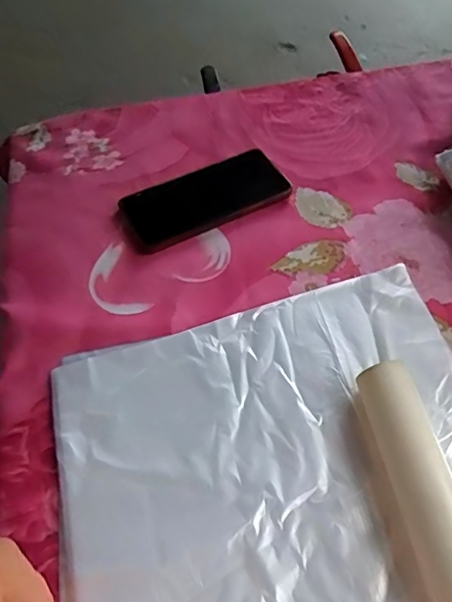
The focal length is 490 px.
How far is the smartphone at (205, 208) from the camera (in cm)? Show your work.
Edges: (124, 230), (277, 169)
Real span across the line of sight ≈ 17.0 cm
Span in the image = √((277 − 124)² + (230 − 169)²) = 165 px
Distance = focal length × real span ÷ span in the image = 490 × 17.0 ÷ 165 = 50.5 cm
